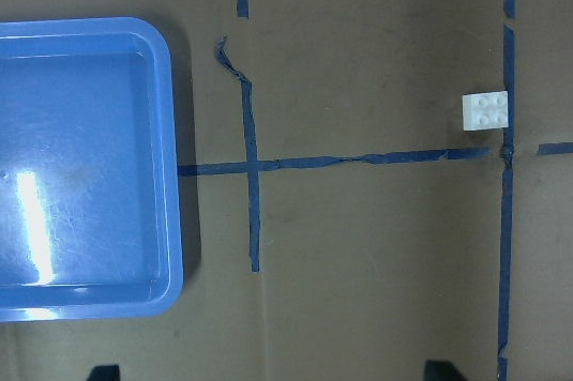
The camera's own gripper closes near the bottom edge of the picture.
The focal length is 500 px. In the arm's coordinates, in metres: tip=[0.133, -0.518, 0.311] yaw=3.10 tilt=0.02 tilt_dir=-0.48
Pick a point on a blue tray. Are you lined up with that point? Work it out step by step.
Blue tray: pixel (33, 179)
Going straight down, the gripper lands at: (252, 227)
Gap right in the image ~ -0.204 m
Gap up in the image ~ 0.051 m
Image right, in the arm's axes = (cos(yaw), sin(yaw)) = (cos(3.10), sin(3.10)) = (-0.999, 0.042)
Image up, in the arm's axes = (-sin(yaw), cos(yaw)) = (-0.042, -0.999)
Move = gap right * image right + gap up * image up = -0.204 * (-0.999, 0.042) + 0.051 * (-0.042, -0.999) = (0.202, -0.060) m
Target = tip + move = (0.133, -0.518) + (0.202, -0.060) = (0.335, -0.578) m
Distance to move = sqrt(0.202**2 + (-0.060)**2) = 0.211 m
Lined up (within 0.02 m)? 0.211 >= 0.02, so no
